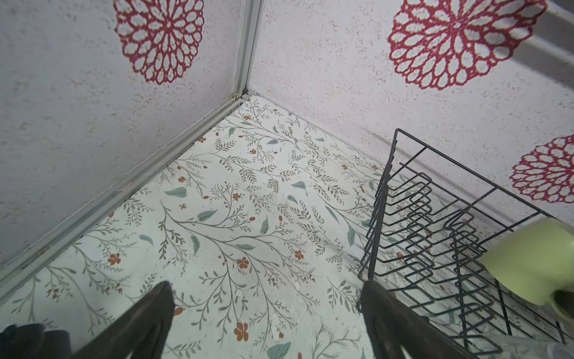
**Question:** Estimate the camera's range to the surface at <302, 274>. Report lengths in mm.
**Answer:** approx. 304 mm

**Question:** From where this photo was taken, how far away is the surface at <165, 214>, in mm?
**Answer:** approx. 302 mm

**Question:** how about the surface at <338, 62>, is it farther than 700 mm from the camera
**Answer:** no

**Question:** For this image, determine the depth of the surface at <199, 143>. Report lengths in mm.
**Answer:** approx. 402 mm

**Question:** Could you estimate how far the surface at <197, 84> is from the camera, in mm?
**Answer:** approx. 442 mm

**Question:** distance from camera to the surface at <203, 269>, in mm?
**Answer:** approx. 273 mm

**Question:** how far the surface at <338, 62> from the surface at <165, 214>
Report lengths in mm.
**Answer:** approx. 469 mm

